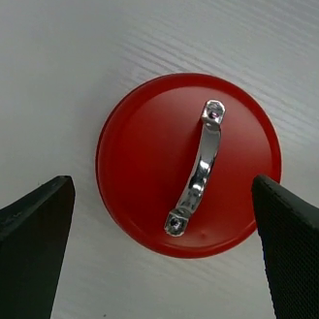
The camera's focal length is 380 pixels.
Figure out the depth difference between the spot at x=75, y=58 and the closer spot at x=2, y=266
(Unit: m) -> 0.132 meters
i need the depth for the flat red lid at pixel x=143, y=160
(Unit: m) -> 0.210 meters
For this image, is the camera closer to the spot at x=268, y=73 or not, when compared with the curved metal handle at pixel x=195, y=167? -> No
